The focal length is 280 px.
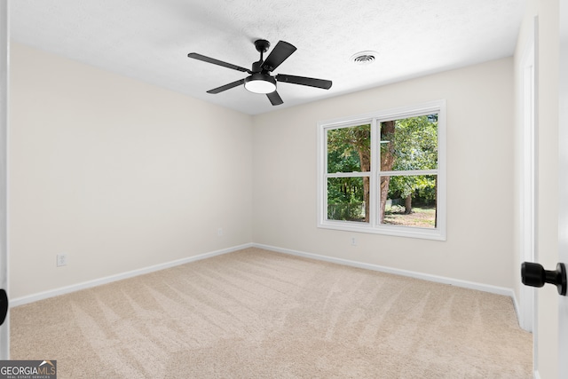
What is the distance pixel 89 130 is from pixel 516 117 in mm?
4482

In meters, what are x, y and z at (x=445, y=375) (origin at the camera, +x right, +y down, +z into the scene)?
(0.99, 1.13, 1.69)

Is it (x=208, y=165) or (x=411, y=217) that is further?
(x=208, y=165)

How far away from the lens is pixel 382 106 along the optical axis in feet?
12.3

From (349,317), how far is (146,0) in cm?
302

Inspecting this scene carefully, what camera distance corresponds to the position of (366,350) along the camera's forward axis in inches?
76.7

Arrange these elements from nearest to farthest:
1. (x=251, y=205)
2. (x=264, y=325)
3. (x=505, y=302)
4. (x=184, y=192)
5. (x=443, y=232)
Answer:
(x=264, y=325), (x=505, y=302), (x=443, y=232), (x=184, y=192), (x=251, y=205)

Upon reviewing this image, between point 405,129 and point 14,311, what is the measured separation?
15.2 feet

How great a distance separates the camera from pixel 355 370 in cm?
173

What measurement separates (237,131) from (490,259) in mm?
4063

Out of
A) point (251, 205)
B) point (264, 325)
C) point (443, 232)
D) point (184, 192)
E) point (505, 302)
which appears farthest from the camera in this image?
point (251, 205)

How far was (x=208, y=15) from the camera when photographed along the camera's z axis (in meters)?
2.25

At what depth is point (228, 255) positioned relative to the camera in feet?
15.1

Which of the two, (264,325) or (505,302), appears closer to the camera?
(264,325)

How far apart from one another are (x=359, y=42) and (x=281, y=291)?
265 centimetres

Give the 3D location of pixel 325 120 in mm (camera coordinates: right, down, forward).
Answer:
(636, -1068, 4273)

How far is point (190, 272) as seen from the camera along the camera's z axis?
12.0 ft

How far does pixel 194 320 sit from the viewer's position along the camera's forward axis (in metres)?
2.35

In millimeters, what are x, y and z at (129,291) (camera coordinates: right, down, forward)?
(-1681, 1108, 3008)

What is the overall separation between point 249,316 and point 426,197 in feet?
8.47

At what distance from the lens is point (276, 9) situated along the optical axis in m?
2.17

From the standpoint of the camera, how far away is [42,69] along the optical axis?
110 inches

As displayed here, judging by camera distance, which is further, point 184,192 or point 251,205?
point 251,205
